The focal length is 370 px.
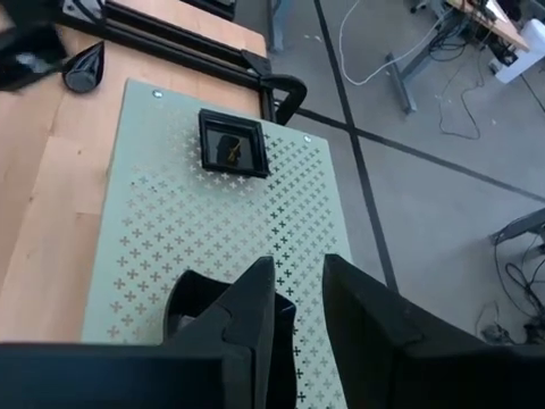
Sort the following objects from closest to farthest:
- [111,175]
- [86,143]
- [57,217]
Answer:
1. [111,175]
2. [57,217]
3. [86,143]

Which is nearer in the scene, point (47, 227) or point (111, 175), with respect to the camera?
point (111, 175)

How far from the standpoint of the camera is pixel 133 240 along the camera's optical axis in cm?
26.6

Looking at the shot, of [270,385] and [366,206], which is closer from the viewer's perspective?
[270,385]

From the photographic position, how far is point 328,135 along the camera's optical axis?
2.19 m

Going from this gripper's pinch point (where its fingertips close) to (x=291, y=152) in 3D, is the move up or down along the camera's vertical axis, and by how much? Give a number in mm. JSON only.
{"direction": "up", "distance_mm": 75}

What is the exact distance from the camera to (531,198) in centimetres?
310.5

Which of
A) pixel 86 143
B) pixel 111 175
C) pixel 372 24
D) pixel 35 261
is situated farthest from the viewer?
pixel 372 24

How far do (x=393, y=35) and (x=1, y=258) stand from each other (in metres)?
3.80

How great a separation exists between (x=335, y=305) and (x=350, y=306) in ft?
0.04

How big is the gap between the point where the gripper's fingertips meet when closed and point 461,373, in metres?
0.07

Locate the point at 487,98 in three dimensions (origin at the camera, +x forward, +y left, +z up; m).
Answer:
(3.830, -2.197, 1.086)

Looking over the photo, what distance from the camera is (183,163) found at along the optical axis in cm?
32.4

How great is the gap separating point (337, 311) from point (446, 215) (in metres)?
2.53

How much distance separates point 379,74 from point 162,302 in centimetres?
304.0

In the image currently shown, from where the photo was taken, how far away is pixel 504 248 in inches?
98.53

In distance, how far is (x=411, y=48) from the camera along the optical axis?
352.2cm

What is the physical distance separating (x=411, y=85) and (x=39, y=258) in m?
3.24

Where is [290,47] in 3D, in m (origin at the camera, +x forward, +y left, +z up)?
(2.519, -0.117, 1.073)

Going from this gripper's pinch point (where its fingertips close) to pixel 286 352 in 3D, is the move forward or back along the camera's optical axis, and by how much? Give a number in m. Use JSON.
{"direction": "forward", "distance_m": 0.131}

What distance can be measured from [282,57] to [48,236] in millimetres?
2277

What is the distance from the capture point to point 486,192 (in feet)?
9.13

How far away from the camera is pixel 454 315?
192.9 centimetres

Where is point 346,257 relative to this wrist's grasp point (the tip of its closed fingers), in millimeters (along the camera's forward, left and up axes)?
(251, -65, -32)

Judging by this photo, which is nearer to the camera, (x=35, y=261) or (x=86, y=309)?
(x=86, y=309)

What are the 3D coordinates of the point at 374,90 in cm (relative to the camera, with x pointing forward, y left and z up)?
(275.2, -74.8, 84.4)

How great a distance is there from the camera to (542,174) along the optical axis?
3.46m
